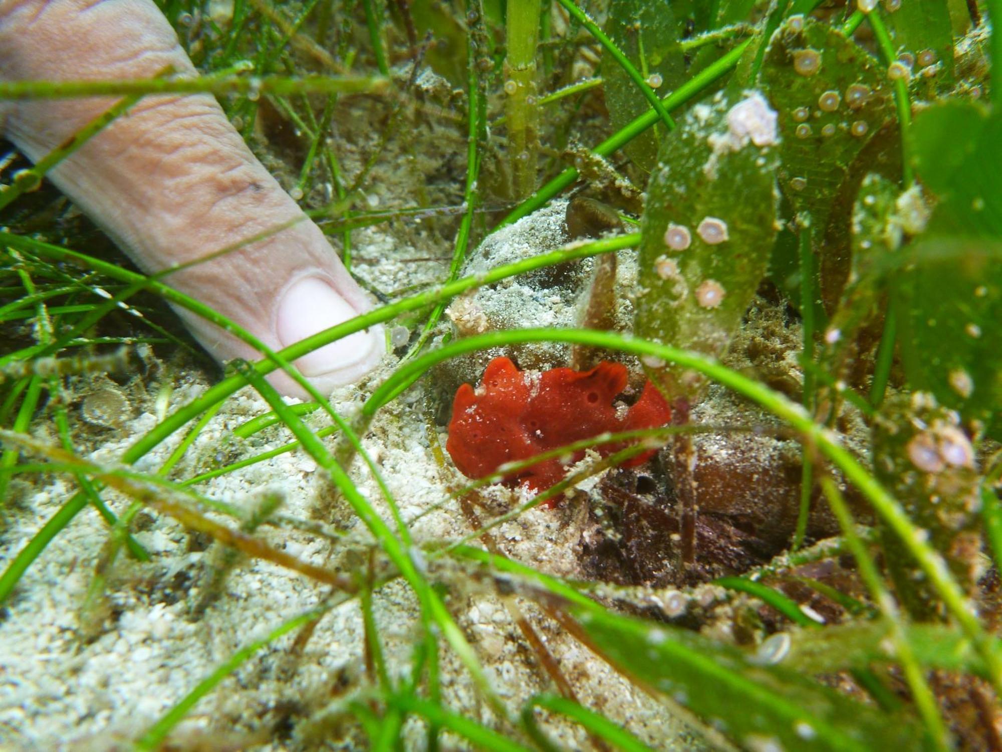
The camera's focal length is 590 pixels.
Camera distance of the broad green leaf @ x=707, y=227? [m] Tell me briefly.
Depth: 0.068 m.
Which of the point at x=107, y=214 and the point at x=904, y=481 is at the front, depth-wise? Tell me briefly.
That would be the point at x=904, y=481.
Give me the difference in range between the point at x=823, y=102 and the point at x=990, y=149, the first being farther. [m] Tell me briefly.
That's about 0.021 m.
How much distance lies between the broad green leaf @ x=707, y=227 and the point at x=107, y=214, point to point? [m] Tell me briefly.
They're about 0.099 m apart.
